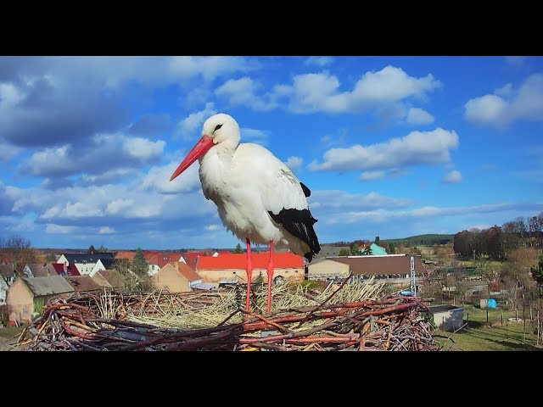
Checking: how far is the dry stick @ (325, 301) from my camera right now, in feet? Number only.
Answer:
8.5
